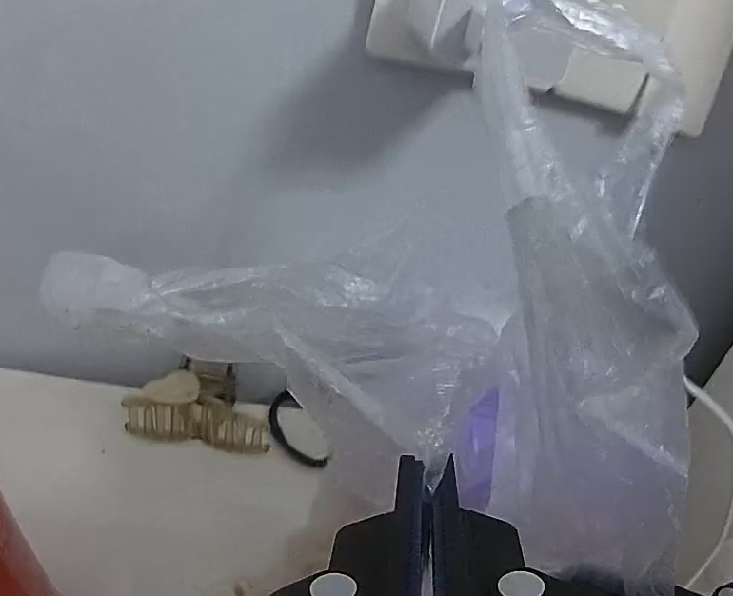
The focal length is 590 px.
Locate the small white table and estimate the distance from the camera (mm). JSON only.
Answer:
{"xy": [127, 469], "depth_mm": 269}

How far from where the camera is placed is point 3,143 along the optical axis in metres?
0.225

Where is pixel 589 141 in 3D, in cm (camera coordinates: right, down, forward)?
(10.2, -7.4, 25.1)

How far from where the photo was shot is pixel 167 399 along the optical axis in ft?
0.908

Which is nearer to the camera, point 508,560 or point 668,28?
point 508,560

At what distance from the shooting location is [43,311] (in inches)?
11.12

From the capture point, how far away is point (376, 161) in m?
0.253

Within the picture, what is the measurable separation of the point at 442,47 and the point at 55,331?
0.244m

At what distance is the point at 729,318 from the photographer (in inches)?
12.73

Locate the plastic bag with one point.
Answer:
(572,393)

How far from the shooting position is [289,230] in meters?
0.271

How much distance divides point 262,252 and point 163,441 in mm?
111

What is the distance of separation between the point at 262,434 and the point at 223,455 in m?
0.024

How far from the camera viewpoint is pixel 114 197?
0.251 meters

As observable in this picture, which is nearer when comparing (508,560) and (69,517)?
(508,560)

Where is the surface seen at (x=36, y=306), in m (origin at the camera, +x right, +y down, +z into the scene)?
(-0.178, 0.002, 0.280)

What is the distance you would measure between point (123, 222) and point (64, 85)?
0.072 m

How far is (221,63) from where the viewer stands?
0.722ft
